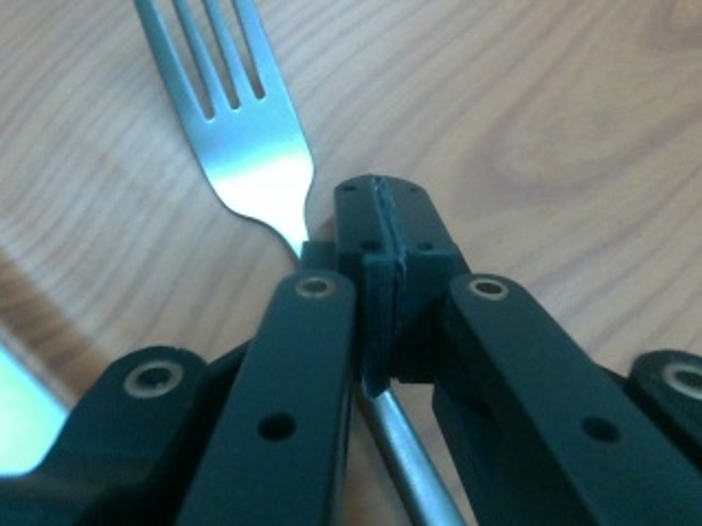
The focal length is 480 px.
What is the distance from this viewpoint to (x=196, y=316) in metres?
0.10

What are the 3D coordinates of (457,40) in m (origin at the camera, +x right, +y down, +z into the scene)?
(0.026, -0.055, 0.118)

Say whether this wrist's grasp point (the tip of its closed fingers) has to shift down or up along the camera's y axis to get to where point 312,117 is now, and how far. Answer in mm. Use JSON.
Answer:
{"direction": "up", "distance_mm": 29}

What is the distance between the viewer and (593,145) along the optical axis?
12.6 centimetres

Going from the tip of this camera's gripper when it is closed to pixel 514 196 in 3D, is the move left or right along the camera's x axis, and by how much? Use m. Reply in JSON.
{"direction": "right", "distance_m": 0.038}

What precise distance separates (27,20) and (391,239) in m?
0.09

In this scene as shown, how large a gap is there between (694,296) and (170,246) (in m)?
0.14

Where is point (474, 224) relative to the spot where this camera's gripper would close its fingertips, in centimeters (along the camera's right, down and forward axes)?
(2.7, -0.5, 0.8)

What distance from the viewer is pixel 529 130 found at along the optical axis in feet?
0.40

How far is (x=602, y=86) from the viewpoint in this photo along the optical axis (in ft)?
0.42

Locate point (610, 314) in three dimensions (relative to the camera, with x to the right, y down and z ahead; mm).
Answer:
(67, 13, 124)

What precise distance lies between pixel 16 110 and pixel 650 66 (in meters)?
0.16

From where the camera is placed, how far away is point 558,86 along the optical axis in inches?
4.87

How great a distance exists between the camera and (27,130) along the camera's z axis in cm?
9.3

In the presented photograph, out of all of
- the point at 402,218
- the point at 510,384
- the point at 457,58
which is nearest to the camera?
the point at 510,384

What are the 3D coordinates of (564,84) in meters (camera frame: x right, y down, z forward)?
(0.056, -0.047, 0.124)

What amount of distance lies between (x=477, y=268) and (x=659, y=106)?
7.2 centimetres

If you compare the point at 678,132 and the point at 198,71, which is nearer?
the point at 198,71

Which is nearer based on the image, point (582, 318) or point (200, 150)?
point (200, 150)

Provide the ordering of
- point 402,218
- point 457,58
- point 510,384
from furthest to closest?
point 457,58
point 402,218
point 510,384

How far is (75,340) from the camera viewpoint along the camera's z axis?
0.09 meters

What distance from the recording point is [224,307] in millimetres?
101

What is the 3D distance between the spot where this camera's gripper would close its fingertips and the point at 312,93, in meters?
0.04

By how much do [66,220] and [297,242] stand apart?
1.84 inches

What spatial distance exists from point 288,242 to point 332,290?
0.03 m

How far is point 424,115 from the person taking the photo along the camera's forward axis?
0.375 feet

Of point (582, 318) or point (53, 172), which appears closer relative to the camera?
point (53, 172)
